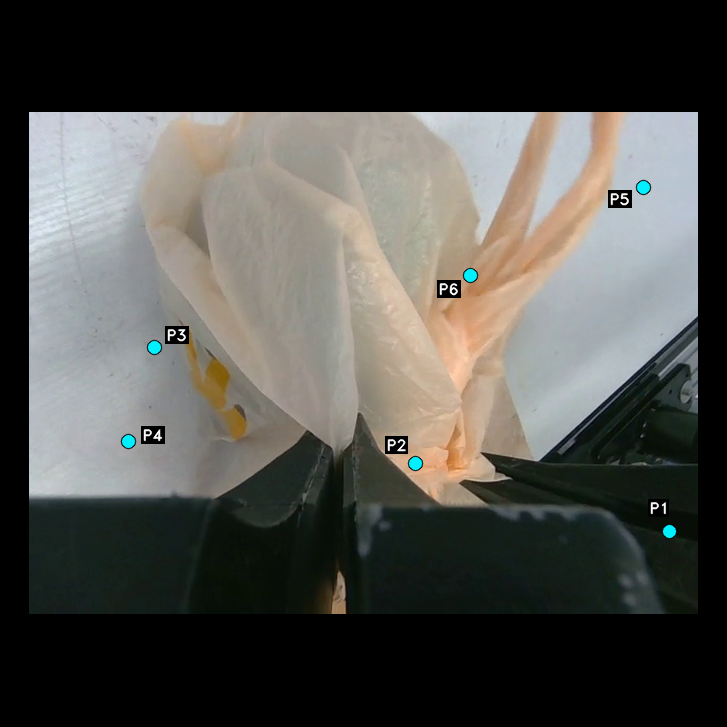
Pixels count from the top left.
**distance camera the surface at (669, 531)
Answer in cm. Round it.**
Looking through the camera, the surface at (669, 531) is about 17 centimeters away.

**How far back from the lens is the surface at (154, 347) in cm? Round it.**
The surface at (154, 347) is at a depth of 24 centimeters.

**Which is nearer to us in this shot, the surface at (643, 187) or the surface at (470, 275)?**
From the camera's viewpoint, the closer of the surface at (643, 187) and the surface at (470, 275) is the surface at (470, 275).

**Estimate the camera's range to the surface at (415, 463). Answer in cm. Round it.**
The distance from the camera to the surface at (415, 463) comes out to 17 centimeters.

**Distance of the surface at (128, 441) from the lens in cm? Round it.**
From the lens, the surface at (128, 441) is about 25 centimeters away.

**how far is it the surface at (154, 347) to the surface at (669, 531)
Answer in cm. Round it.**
The estimated distance from the surface at (669, 531) to the surface at (154, 347) is 25 centimeters.

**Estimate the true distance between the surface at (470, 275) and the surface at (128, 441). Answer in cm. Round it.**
As the crow flies, the surface at (470, 275) to the surface at (128, 441) is 20 centimeters.

